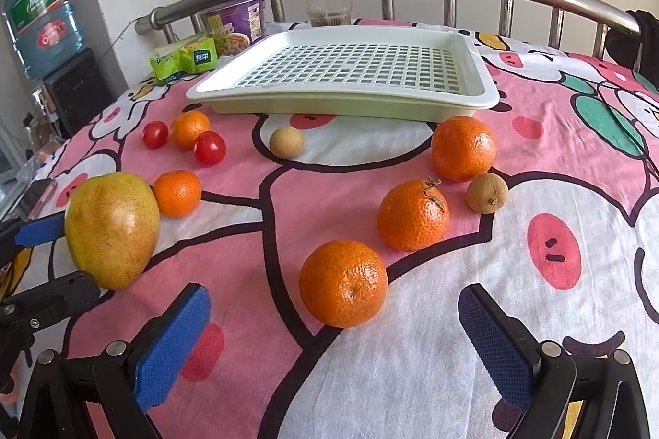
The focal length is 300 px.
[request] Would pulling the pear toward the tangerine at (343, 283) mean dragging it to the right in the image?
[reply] Yes.
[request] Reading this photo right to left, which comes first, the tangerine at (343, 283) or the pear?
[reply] The tangerine.
